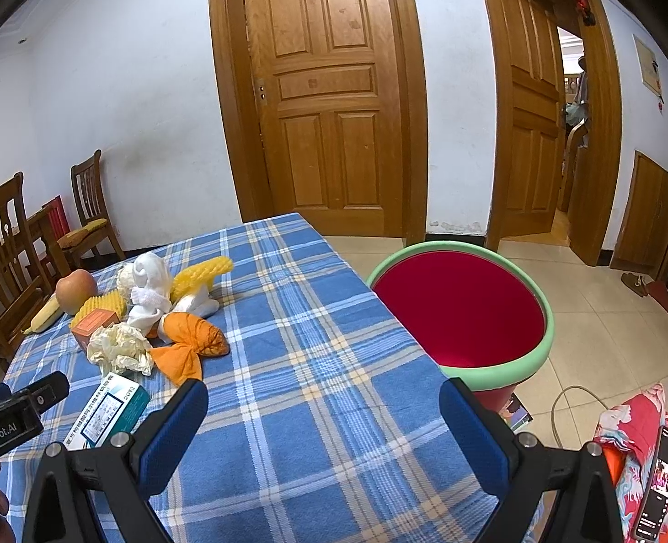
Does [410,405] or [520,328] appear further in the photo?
[520,328]

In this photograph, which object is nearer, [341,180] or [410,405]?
[410,405]

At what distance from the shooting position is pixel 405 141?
1339mm

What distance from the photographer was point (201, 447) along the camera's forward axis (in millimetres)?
147

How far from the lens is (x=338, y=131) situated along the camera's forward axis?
1395 mm

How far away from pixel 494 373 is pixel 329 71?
1541 mm

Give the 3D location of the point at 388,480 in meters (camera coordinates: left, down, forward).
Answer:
(-0.034, 0.119, 0.128)

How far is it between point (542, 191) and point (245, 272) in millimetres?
2054

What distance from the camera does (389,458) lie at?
0.140 meters

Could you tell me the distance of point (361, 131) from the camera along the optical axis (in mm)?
1375

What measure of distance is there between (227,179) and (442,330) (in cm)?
132.1

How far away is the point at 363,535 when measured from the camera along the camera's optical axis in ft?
0.324

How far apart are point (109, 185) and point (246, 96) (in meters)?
1.099

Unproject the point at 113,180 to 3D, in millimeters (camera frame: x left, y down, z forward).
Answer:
(1427, -653, 1357)

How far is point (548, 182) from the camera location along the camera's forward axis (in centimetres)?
149.4

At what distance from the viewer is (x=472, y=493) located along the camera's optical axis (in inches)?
4.35

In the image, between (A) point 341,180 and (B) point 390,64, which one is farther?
(A) point 341,180
